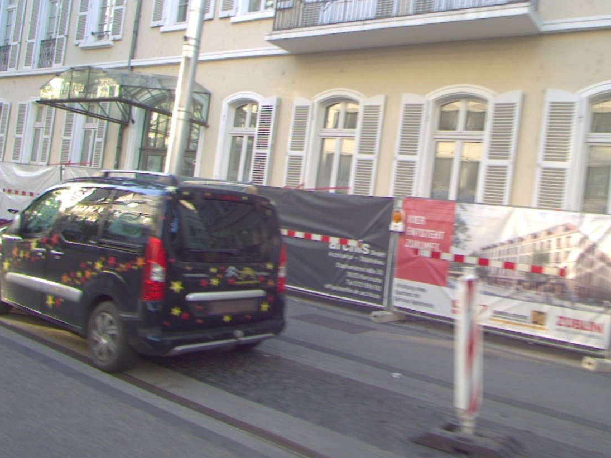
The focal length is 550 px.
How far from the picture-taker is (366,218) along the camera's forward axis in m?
9.37

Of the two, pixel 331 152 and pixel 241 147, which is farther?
pixel 241 147

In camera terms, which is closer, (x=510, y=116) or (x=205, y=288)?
(x=205, y=288)

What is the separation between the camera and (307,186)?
11374 mm

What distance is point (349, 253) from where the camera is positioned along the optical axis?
9.53m

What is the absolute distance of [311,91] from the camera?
11442 millimetres

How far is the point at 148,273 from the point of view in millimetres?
5071

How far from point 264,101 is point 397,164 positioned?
12.2 ft

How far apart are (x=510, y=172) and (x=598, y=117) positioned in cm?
155

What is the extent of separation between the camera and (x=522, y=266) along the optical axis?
24.8ft

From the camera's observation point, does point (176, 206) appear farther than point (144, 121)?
No

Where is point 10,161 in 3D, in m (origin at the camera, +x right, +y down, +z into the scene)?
(-9.54, -2.14, 19.77)

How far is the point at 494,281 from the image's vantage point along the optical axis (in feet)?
13.0

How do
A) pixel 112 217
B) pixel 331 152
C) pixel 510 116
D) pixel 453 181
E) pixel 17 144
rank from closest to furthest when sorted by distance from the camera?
1. pixel 112 217
2. pixel 510 116
3. pixel 453 181
4. pixel 331 152
5. pixel 17 144

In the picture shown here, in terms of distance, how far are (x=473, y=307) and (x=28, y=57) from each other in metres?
19.4

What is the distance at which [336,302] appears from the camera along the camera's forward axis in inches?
400

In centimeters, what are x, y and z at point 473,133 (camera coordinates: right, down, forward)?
(291, -160, 921)

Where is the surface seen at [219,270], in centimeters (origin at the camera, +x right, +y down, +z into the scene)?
(-80, 38, 545)

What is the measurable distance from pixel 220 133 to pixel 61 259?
7480 mm

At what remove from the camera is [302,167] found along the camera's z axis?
450 inches

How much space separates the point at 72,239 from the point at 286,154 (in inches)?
247

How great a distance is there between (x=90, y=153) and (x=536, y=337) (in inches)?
537

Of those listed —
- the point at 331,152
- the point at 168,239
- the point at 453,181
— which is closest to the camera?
the point at 168,239
